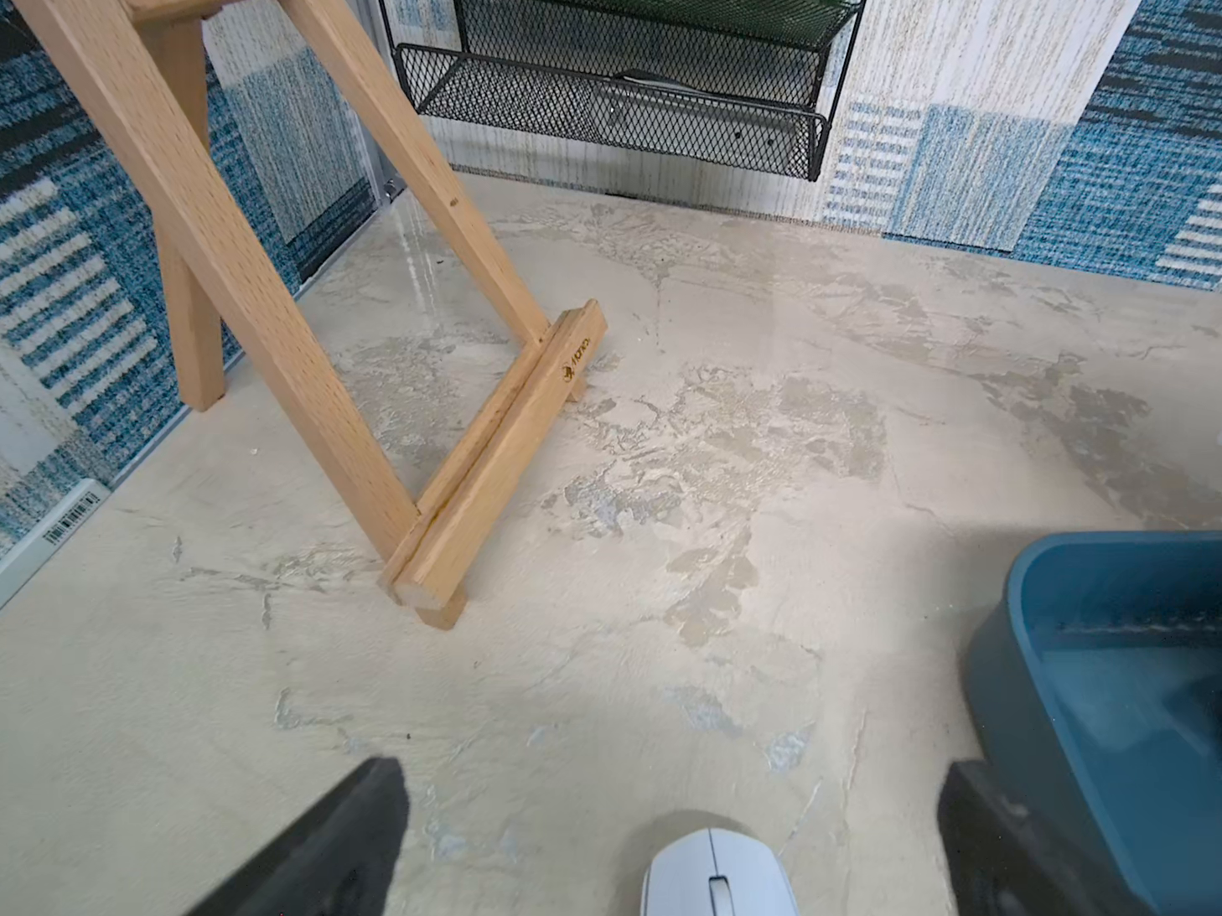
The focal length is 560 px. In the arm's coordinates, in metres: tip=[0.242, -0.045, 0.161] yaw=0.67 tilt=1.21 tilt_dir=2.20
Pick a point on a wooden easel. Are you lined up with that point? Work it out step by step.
Wooden easel: pixel (121, 32)
Spot straight below the gripper: (638, 901)
Offset right in the image ≈ -0.161 m
Offset up in the image ≈ 0.162 m
Image right, in the arm's axes = (cos(yaw), sin(yaw)) = (cos(0.67), sin(0.67)) = (0.784, 0.621)
Image up, in the arm's axes = (-sin(yaw), cos(yaw)) = (-0.621, 0.784)
Move = offset right × image right + offset up × image up = -0.161 × (0.784, 0.621) + 0.162 × (-0.621, 0.784) = (-0.227, 0.027) m
Goal = tip + move = (0.242, -0.045) + (-0.227, 0.027) = (0.015, -0.018) m
Length of the move = √((-0.227)² + 0.027²) = 0.229 m
Lined up (within 0.02 m)? 0.229 ≥ 0.02, so no
